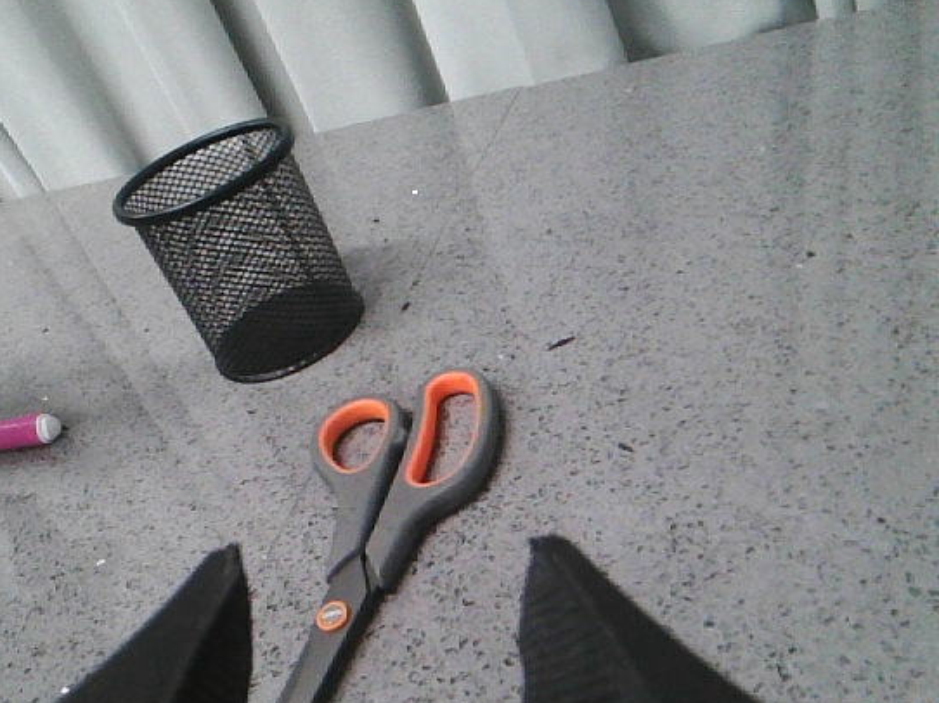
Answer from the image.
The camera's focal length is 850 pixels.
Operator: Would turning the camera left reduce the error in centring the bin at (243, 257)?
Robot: yes
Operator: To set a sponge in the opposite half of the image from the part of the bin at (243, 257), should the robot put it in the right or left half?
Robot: right
